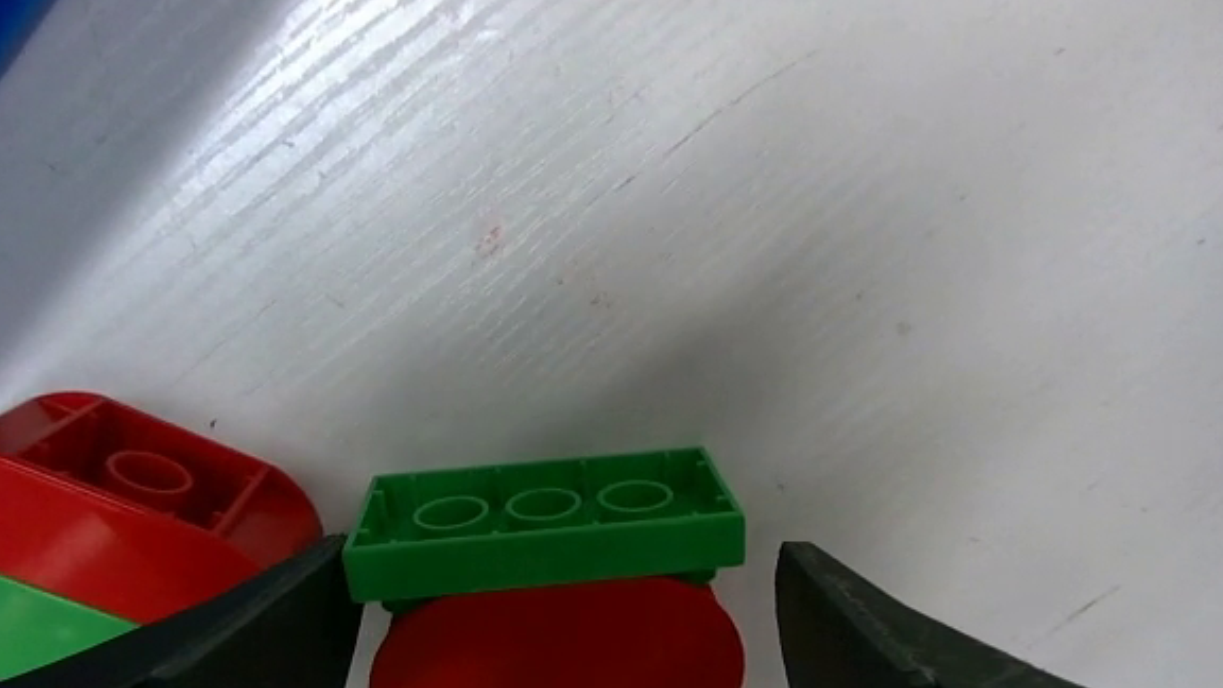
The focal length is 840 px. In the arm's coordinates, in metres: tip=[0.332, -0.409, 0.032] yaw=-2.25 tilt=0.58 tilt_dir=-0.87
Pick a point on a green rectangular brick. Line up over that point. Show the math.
Green rectangular brick: pixel (13, 627)
Where the gripper would land: (565, 558)
Gap right in the image ~ -0.088 m
Gap up in the image ~ -0.001 m
Image right, in the arm's axes = (cos(yaw), sin(yaw)) = (cos(-2.25), sin(-2.25)) = (-0.628, -0.778)
Image up, in the arm's axes = (-sin(yaw), cos(yaw)) = (0.778, -0.628)
Move = gap right * image right + gap up * image up = -0.088 * (-0.628, -0.778) + (-0.001) * (0.778, -0.628) = (0.054, 0.069) m
Target = tip + move = (0.332, -0.409) + (0.054, 0.069) = (0.386, -0.340) m
Length of the move = sqrt(0.054**2 + 0.069**2) = 0.088 m
Lined up to begin with (within 0.02 m)? 0.088 >= 0.02, so no
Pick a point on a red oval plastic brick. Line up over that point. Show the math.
Red oval plastic brick: pixel (604, 678)
Where the gripper would land: (565, 558)
Gap right in the image ~ 0.005 m
Gap up in the image ~ -0.015 m
Image right, in the arm's axes = (cos(yaw), sin(yaw)) = (cos(-2.25), sin(-2.25)) = (-0.628, -0.778)
Image up, in the arm's axes = (-sin(yaw), cos(yaw)) = (0.778, -0.628)
Move = gap right * image right + gap up * image up = 0.005 * (-0.628, -0.778) + (-0.015) * (0.778, -0.628) = (-0.015, 0.006) m
Target = tip + move = (0.332, -0.409) + (-0.015, 0.006) = (0.317, -0.403) m
Length of the move = sqrt((-0.015)**2 + 0.006**2) = 0.016 m
Lined up to begin with (within 0.02 m)? 0.016 < 0.02, so yes
